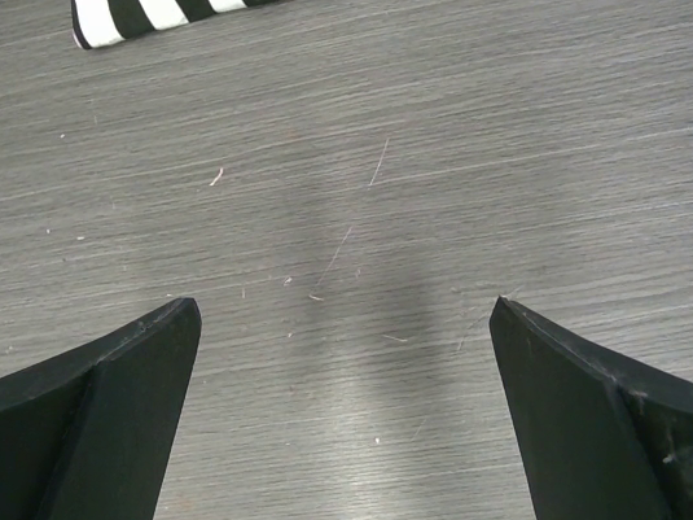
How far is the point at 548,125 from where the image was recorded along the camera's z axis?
269mm

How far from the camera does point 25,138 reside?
306 mm

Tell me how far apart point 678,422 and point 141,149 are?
29.5cm

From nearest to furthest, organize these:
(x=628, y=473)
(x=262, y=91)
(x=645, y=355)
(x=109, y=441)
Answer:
(x=628, y=473) → (x=109, y=441) → (x=645, y=355) → (x=262, y=91)

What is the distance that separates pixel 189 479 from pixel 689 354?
26.7cm

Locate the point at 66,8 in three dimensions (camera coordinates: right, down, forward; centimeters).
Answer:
(-17.3, -15.6, 31.0)

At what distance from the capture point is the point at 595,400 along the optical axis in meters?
0.09

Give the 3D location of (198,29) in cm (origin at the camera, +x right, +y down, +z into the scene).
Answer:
(-8.8, -13.7, 29.8)

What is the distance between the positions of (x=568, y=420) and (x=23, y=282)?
0.31m

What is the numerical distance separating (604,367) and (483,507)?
0.20 m

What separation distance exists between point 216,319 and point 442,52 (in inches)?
7.62

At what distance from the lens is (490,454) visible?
258mm

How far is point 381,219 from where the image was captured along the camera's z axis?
10.85 inches

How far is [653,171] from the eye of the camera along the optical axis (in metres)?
0.26

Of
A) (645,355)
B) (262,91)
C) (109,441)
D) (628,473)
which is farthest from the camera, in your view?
(262,91)

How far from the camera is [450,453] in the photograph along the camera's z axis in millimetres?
261

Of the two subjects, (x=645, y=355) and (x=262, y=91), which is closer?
(x=645, y=355)

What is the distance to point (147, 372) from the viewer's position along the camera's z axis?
11.4 cm

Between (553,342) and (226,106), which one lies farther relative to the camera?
(226,106)

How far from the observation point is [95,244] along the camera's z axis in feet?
0.96

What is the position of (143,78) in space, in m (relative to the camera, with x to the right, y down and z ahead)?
(-0.121, -0.108, 0.300)

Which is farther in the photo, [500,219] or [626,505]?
[500,219]

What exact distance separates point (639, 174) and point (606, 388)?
219 millimetres
